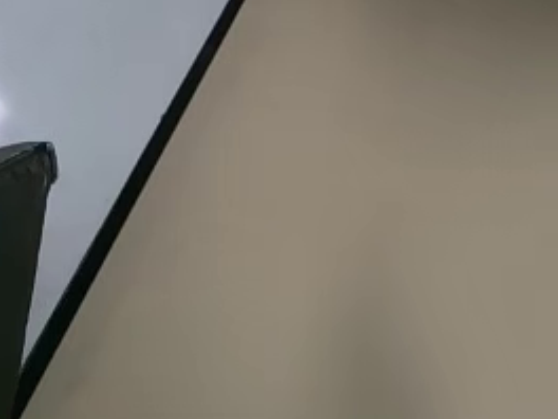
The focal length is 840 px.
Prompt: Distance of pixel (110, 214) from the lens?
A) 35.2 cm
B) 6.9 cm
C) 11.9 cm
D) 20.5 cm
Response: D)

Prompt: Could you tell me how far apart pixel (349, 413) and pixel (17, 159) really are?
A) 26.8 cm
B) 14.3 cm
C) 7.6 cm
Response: B)

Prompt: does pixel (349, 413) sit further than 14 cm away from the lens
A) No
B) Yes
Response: B)

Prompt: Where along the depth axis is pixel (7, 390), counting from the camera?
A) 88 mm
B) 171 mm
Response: A)

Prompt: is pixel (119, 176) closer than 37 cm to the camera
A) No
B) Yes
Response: B)

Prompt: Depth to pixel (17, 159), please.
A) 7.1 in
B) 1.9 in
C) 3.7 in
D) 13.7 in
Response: C)

